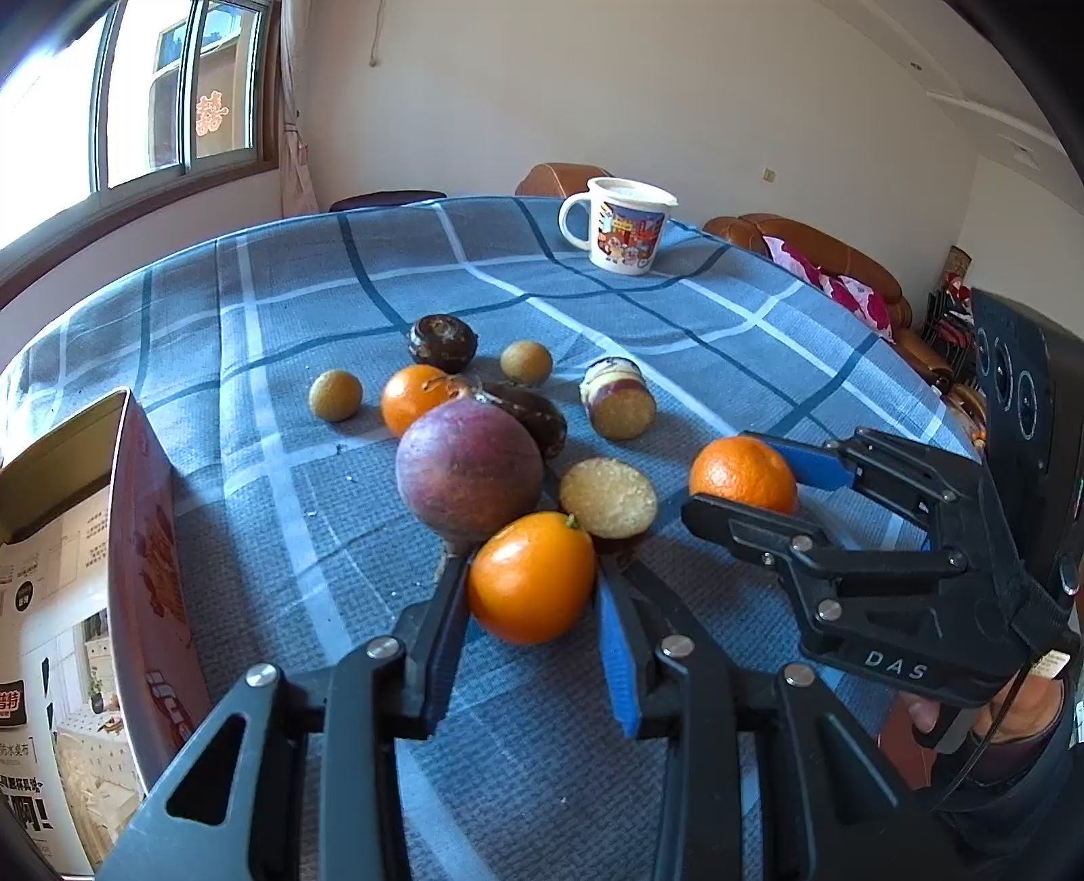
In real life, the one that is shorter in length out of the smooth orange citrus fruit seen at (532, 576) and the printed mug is the smooth orange citrus fruit.
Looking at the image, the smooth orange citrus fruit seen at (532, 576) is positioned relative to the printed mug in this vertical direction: down.
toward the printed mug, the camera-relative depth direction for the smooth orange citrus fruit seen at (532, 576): farther
